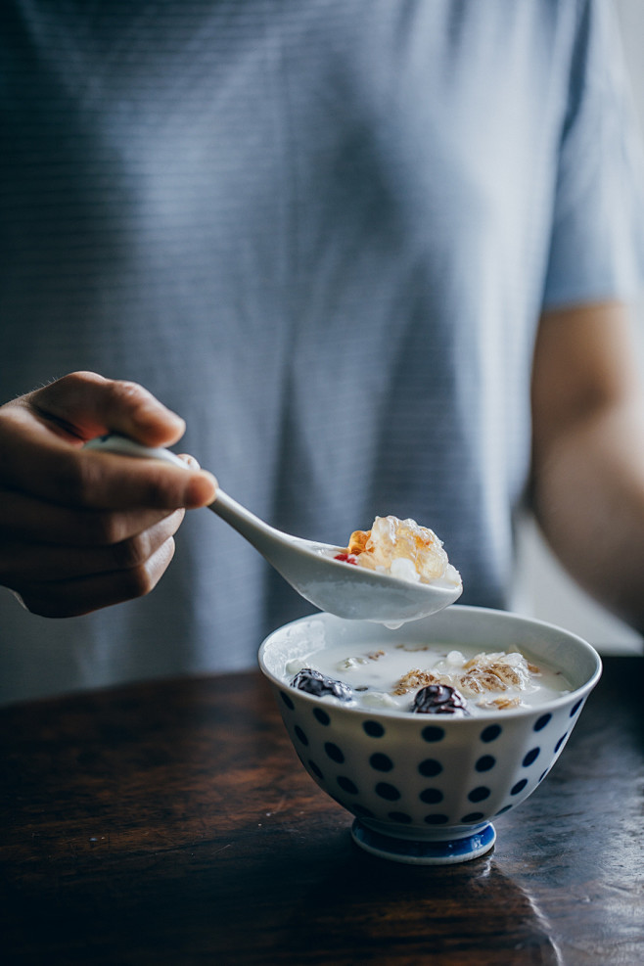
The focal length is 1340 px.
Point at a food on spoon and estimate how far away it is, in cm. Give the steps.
Pixel: (401, 552)
Edge pixels: (349, 538), (459, 574)
Size in pixels = √((459 − 349)² + (574 − 538)²) = 116 px
True size ≈ 4.2 cm
Distance from the camera = focal length × true size / size in pixels = 1340 × 4.2 / 116 = 48.5 cm
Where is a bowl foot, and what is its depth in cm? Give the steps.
Pixel: (424, 847)
Edge pixels: (355, 843), (490, 848)
Size in pixels = √((490 − 355)² + (848 − 843)²) = 135 px
True size ≈ 4.5 cm
Distance from the camera = focal length × true size / size in pixels = 1340 × 4.5 / 135 = 44.7 cm
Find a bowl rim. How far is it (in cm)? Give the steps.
Pixel: (439, 718)
Edge pixels: (263, 674), (601, 674)
Size in pixels = 601 − 263 = 338 px
True size ≈ 10.7 cm
Distance from the camera = focal length × true size / size in pixels = 1340 × 10.7 / 338 = 42.4 cm
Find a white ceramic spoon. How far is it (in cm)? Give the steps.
Pixel: (315, 561)
Edge pixels: (92, 440), (421, 617)
Size in pixels = √((421 − 92)² + (617 − 440)²) = 374 px
True size ≈ 13.4 cm
Distance from the camera = focal length × true size / size in pixels = 1340 × 13.4 / 374 = 48.0 cm
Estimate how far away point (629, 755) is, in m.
0.528
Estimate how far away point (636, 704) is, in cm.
57.8
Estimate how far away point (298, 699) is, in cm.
44.0
